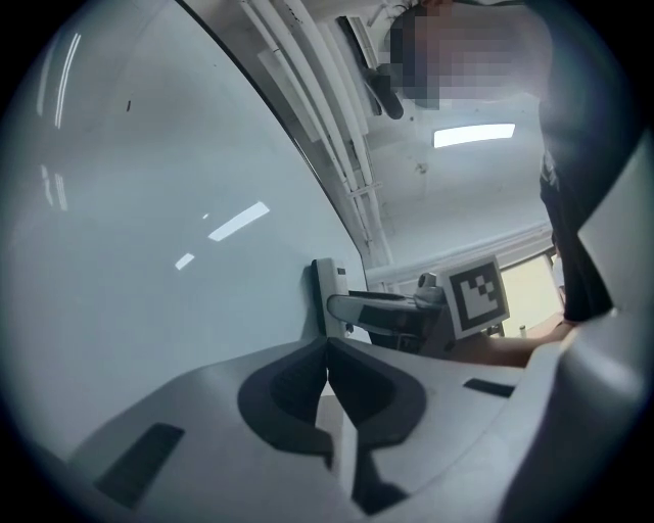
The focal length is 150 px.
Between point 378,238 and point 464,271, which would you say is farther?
point 378,238

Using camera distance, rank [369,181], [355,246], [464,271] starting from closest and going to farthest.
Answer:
[464,271] → [355,246] → [369,181]

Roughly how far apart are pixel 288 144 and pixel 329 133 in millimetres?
1175

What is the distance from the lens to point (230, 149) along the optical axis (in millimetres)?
120

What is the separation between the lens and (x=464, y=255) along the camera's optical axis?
1.741 metres

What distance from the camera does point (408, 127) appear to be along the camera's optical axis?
1.491 meters

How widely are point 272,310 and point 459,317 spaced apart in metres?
0.167

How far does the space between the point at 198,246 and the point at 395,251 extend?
2597 mm

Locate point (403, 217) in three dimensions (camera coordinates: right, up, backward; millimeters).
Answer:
(1395, 824, -2637)

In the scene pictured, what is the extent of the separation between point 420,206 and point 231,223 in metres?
3.292

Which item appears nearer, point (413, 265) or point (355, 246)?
point (355, 246)

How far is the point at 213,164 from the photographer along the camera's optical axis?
10.0 cm

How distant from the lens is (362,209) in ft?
6.521

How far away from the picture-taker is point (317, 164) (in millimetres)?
1676

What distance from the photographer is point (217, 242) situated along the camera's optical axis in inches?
3.79

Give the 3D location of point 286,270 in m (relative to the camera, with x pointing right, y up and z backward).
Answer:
(-0.046, -0.010, -0.169)

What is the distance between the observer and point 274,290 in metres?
0.143

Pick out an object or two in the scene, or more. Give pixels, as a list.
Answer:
- long ceiling light (472, 135)
